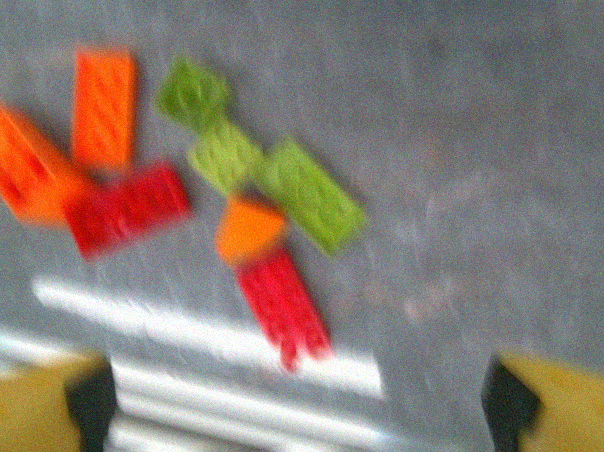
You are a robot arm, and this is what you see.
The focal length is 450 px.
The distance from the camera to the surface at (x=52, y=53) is 263 mm.
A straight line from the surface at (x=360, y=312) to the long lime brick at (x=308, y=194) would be 78 mm long.
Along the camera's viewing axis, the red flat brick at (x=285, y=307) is 258 mm out.
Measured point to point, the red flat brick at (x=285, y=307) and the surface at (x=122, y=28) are 191 mm apart.
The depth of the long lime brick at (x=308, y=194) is 256 mm.
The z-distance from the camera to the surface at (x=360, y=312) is 273 mm.
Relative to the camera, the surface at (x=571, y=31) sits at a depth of 252 mm.
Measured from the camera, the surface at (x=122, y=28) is 260 mm away.
